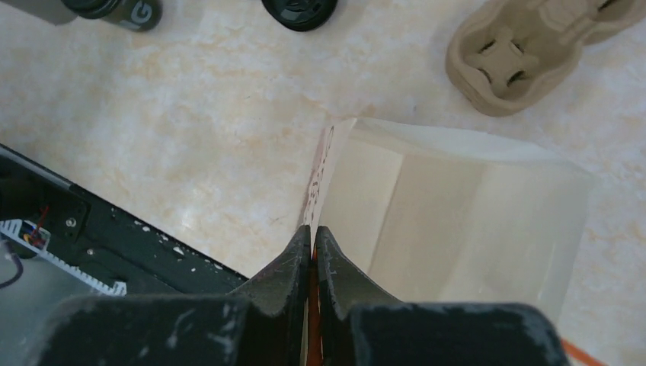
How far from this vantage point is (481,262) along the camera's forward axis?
0.391 meters

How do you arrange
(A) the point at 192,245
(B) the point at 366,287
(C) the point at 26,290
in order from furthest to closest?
1. (C) the point at 26,290
2. (A) the point at 192,245
3. (B) the point at 366,287

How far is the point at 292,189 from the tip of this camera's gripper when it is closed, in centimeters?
30.2

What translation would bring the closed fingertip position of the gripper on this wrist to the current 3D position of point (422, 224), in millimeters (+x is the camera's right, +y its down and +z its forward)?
(124, 27, 249)

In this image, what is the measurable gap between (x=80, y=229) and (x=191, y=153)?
220mm

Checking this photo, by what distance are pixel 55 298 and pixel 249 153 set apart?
399 mm

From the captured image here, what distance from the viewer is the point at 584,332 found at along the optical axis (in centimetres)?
39.5

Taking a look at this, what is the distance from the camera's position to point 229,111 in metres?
0.458

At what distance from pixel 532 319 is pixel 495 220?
1.305ft

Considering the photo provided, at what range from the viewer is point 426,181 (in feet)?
1.297

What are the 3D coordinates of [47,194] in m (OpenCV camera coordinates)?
(-0.430, 0.015, 0.508)

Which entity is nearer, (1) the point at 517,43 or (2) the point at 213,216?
(1) the point at 517,43

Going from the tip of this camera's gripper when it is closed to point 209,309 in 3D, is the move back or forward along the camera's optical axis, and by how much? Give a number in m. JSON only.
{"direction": "back", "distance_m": 0.116}

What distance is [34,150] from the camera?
51.9 centimetres

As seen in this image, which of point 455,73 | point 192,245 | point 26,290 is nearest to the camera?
point 455,73

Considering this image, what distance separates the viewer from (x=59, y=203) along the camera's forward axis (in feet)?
1.659

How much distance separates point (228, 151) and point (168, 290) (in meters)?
0.226

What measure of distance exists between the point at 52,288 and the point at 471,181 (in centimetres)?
64.5

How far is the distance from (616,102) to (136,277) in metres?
0.672

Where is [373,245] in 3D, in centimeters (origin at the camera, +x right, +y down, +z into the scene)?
(6.2, 7.4, 40.8)

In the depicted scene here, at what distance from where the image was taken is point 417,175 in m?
0.397

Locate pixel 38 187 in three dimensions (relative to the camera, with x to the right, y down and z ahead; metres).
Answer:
(-0.436, 0.004, 0.498)

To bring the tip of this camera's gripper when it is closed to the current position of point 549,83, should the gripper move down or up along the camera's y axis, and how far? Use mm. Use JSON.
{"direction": "up", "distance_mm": 118}

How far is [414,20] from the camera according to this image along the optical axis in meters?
0.409

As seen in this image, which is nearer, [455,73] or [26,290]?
[455,73]

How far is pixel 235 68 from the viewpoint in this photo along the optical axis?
45.3 centimetres

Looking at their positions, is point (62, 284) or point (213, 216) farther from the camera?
point (62, 284)
